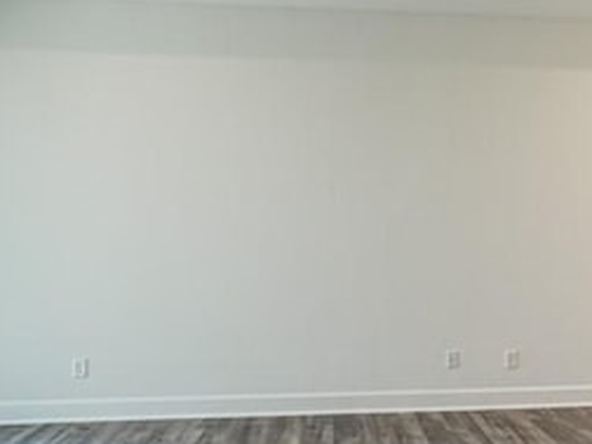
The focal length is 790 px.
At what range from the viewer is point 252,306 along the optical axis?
5.35 metres

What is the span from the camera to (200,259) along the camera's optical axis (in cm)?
538

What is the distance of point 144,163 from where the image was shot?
541 centimetres

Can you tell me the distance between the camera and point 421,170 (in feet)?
17.4

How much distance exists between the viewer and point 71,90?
5.44m

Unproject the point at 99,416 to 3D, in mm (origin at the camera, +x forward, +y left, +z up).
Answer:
(5366, 1199, -1246)

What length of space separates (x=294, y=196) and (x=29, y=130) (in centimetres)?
169

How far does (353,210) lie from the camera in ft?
17.5

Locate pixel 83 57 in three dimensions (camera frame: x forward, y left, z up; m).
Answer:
(5.43, 1.30, 1.04)

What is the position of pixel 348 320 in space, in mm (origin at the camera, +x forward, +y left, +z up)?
(5315, -371, -664)

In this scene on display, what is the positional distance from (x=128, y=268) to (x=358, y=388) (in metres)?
1.68

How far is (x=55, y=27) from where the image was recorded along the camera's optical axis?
5.43 meters

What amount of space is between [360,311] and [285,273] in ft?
1.83

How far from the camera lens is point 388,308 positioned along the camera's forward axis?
530cm

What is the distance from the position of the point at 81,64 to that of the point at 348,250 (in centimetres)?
206

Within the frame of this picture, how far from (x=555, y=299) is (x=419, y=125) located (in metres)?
1.53

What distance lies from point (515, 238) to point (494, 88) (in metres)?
1.05

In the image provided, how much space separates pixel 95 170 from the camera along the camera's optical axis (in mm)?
5426
